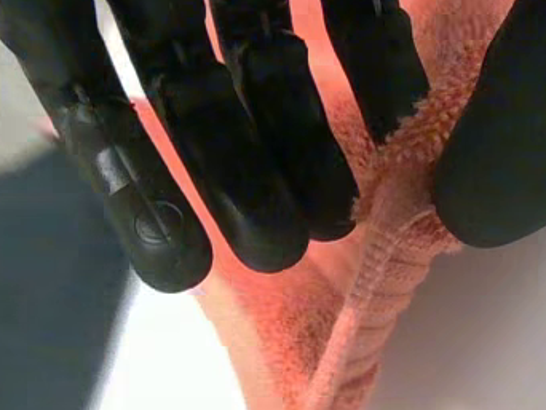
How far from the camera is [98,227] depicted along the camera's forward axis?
1.132ft

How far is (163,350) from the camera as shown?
294mm

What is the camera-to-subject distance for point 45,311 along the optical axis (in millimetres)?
318

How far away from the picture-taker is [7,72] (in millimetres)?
676

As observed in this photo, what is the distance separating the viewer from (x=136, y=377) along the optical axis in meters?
0.30

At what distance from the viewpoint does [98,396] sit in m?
0.31

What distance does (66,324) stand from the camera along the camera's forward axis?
0.32 meters

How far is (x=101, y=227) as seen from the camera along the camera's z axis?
0.34 meters

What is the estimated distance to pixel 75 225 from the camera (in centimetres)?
34.3
